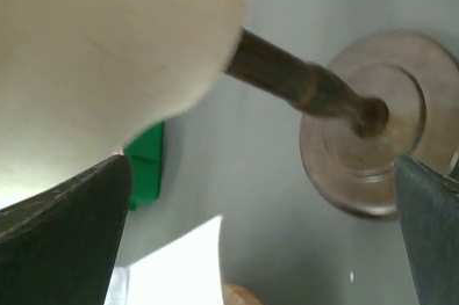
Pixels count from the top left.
**Question:** How much farther forward along the tool axis is the stand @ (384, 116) than the fingertips (meters)?
**Answer:** 0.134 meters

**Question:** The gripper needs to line up with the stand; what side-to-side move does that take (meters)?
**Answer:** Right by 0.088 meters

